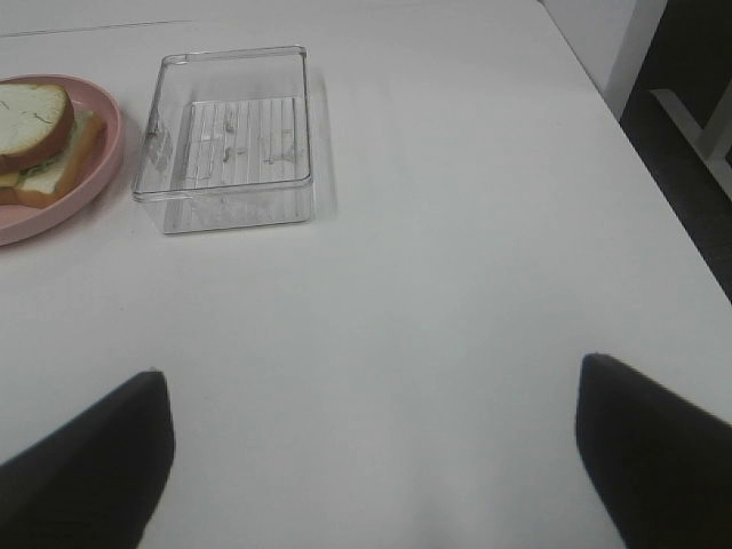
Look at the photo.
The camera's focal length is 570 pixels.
Q: How far away is the sandwich located at (49, 136) from the hand's fingertips? Round it. Write numbers in words.
A: eighteen inches
